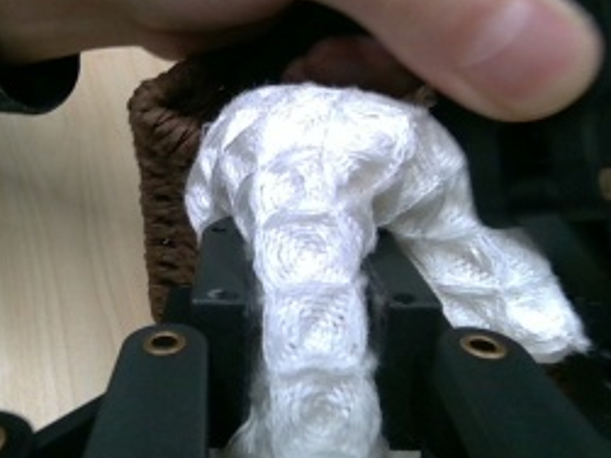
Q1. I want to know how far the surface at (417, 10) is from the camera. Give it in inches.
A1. ~3.6in.

Q2. Is the camera more than 4.3in away from the cloth at (322, 171)? (yes/no)
A2. No.

Q3. Checking: how far is the surface at (225, 300) from my camera right now (inches)?
A3. ~2.9in.

Q4. How far away does the surface at (371, 291) sit from the point where this was shot (inches)?
A4. ~3.3in.

Q5. Say how far the surface at (225, 300) is from the cloth at (322, 171). Give it in inches.
A5. ~1.0in.

